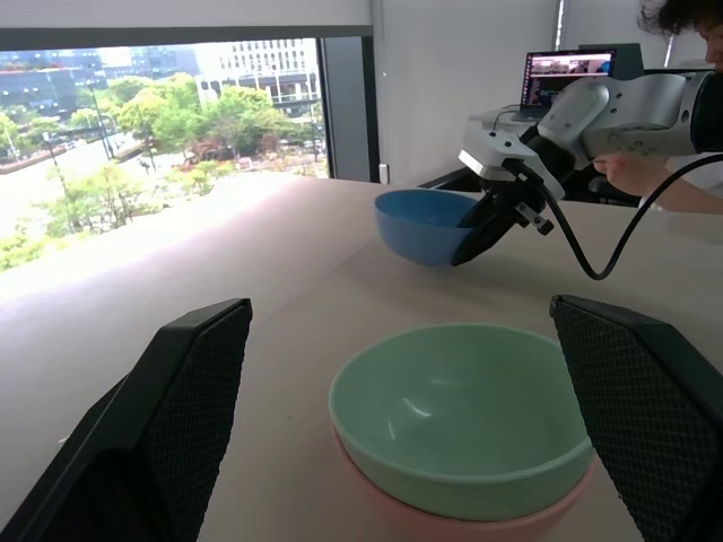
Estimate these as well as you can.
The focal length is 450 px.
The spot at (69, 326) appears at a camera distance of 43 cm.
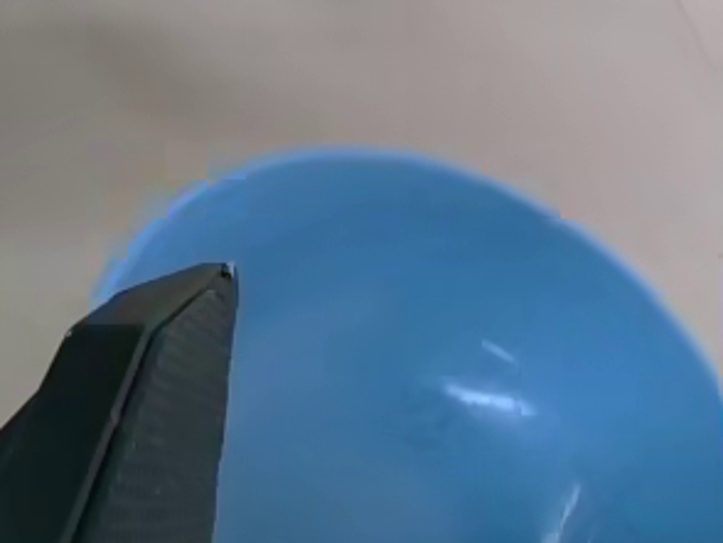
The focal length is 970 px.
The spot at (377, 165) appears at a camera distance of 22 cm.
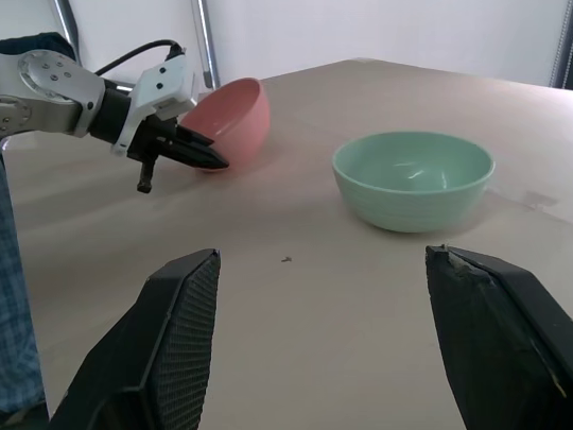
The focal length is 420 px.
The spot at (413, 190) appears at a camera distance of 40 cm.
